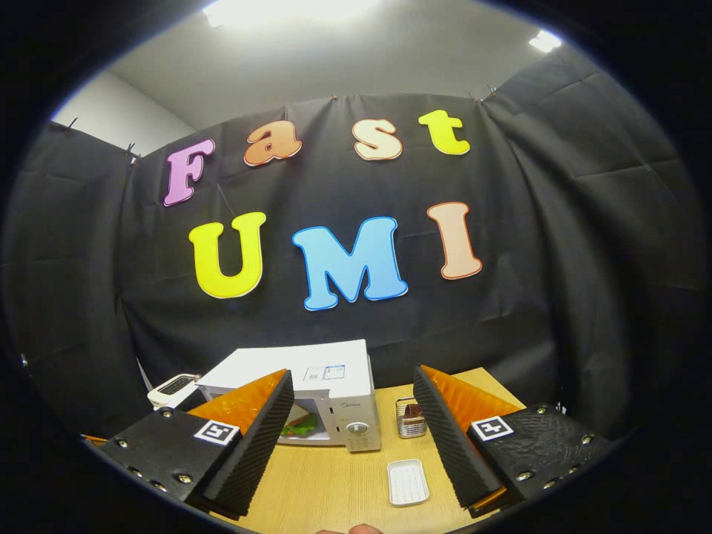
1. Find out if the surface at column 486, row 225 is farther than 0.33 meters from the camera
Yes.
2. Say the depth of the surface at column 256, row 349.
~0.625 meters.
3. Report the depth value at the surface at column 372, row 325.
~0.741 meters.
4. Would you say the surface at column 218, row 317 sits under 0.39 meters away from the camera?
No.
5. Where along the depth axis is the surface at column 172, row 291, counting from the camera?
~0.696 meters.
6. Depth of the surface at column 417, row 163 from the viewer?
~0.779 meters.
